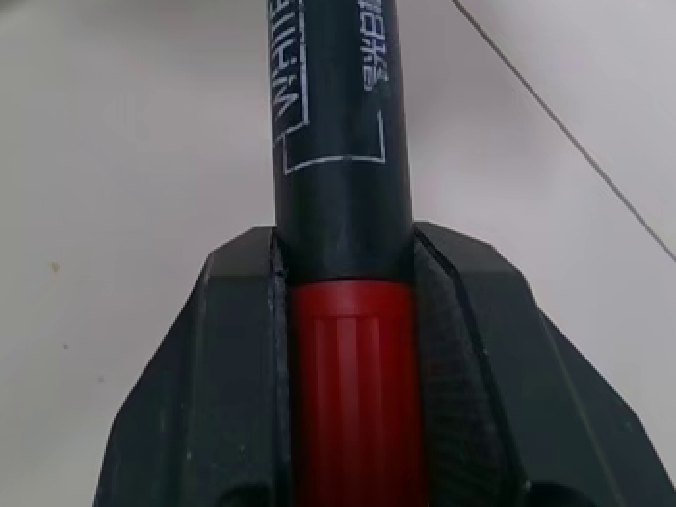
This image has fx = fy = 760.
closer one (the spot at (255, 334), the spot at (332, 166)):
The spot at (255, 334)
the spot at (451, 473) distance to camera:
2.9 in
the spot at (239, 405)–the spot at (615, 446) distance:
1.2 in
lens-to-spot at (357, 54) distance:
3.7 in
distance between the spot at (332, 166) and the spot at (357, 54):
0.6 in
sensor-to-spot at (615, 446) distance:
2.6 in
the spot at (361, 363) to the spot at (255, 334) straight line:
0.6 in
